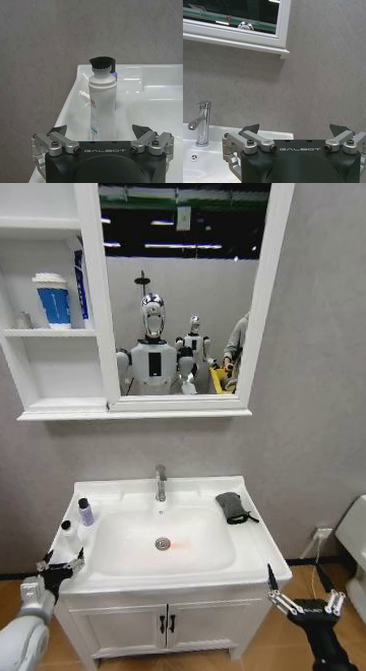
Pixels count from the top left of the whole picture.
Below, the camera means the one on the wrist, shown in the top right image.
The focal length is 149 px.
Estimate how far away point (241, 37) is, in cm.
59.6
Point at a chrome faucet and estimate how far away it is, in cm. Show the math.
Location: (202, 124)
Opposite edges: (197, 146), (200, 102)
Size in the image = √((200 - 197)² + (146 - 102)²) = 44 px
Real size ≈ 18.8 cm
Depth = focal length · real size / size in the image = 149 · 18.8 / 44 = 63.7 cm
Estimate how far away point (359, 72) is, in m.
0.788
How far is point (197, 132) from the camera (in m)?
0.624
